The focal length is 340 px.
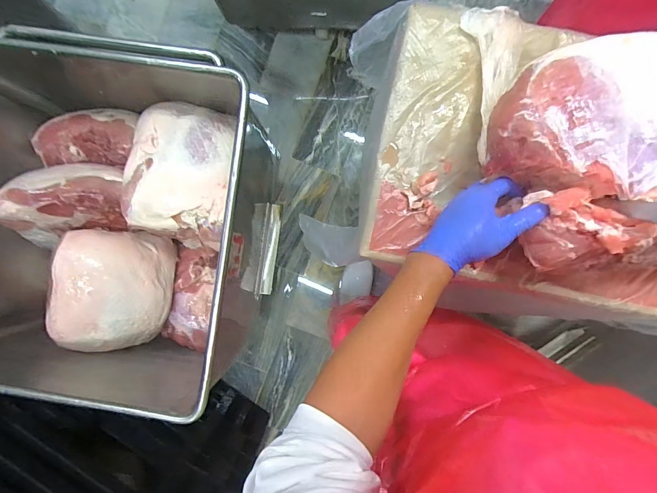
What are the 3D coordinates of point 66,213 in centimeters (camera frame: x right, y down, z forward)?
(-56.6, -7.1, 74.1)

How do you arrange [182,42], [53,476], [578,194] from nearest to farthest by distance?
[578,194] → [53,476] → [182,42]

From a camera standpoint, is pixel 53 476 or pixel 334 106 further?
pixel 334 106

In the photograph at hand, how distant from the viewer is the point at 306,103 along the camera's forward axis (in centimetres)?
123.0

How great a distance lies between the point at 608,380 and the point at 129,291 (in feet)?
3.58

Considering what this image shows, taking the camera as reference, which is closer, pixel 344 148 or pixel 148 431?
pixel 148 431

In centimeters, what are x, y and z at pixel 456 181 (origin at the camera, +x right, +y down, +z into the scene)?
(19.4, -9.8, 52.1)

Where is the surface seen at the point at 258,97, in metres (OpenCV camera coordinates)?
(-0.251, -0.531, 1.221)

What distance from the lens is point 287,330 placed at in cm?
129.7

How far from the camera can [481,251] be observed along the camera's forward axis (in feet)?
1.30

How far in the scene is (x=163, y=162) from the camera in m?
0.68

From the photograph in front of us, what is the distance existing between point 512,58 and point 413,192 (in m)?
0.23

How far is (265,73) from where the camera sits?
3.938 ft

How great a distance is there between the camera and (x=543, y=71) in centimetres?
37.6

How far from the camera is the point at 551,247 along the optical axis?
16.11 inches

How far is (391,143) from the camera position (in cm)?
51.6

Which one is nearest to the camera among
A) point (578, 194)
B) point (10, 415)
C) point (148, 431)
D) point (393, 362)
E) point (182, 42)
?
point (393, 362)

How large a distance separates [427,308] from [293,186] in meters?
0.93

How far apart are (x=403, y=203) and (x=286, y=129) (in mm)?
865

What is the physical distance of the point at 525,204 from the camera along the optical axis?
0.42m

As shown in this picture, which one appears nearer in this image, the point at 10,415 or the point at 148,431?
the point at 10,415

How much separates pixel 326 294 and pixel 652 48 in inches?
42.08

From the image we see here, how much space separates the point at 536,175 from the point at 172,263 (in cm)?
83.0
